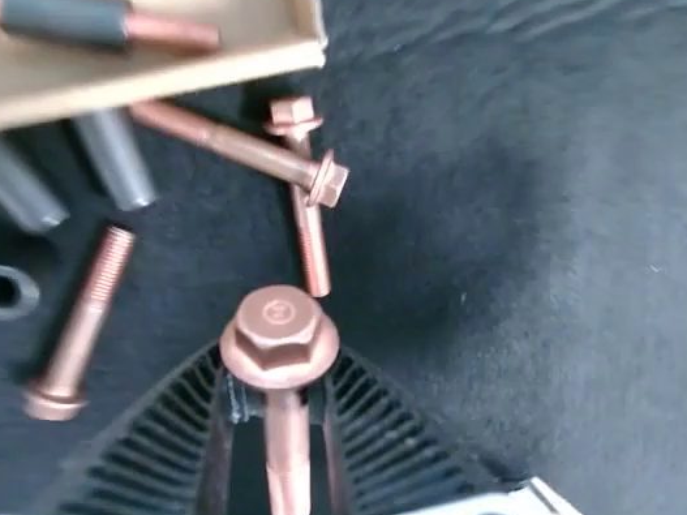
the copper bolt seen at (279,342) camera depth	106 millimeters
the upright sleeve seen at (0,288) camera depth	194 millimeters
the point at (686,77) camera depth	217 millimeters
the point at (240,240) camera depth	217 millimeters
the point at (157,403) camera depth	100 millimeters
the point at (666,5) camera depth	211 millimeters
